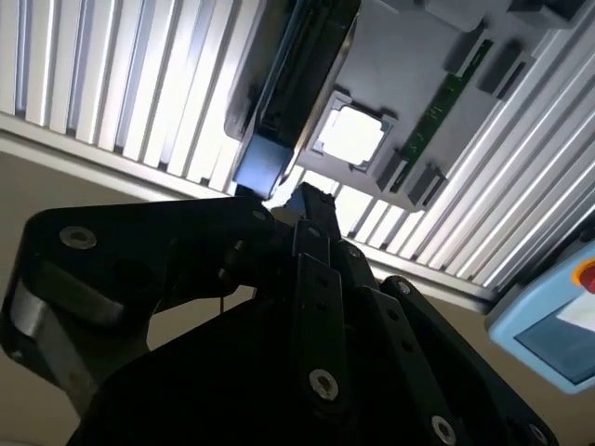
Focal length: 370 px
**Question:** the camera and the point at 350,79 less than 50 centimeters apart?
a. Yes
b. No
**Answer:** a

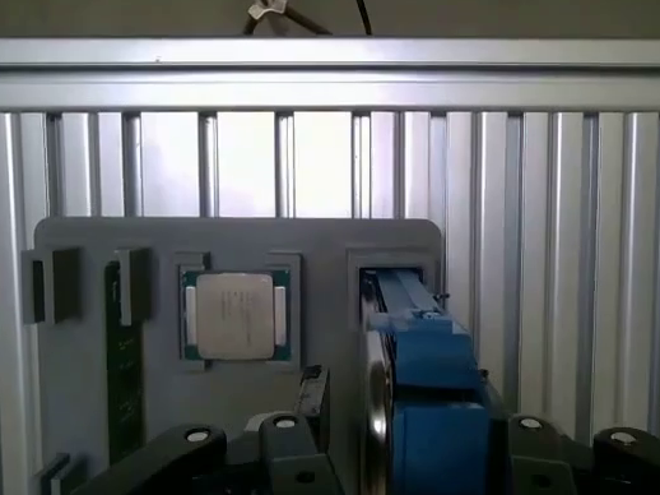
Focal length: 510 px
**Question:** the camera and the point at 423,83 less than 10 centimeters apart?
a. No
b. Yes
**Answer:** a

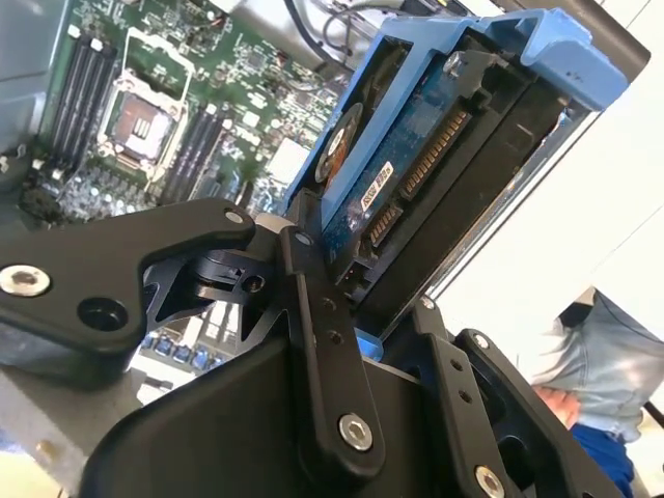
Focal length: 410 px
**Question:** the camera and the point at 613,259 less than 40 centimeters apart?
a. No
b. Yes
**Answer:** a

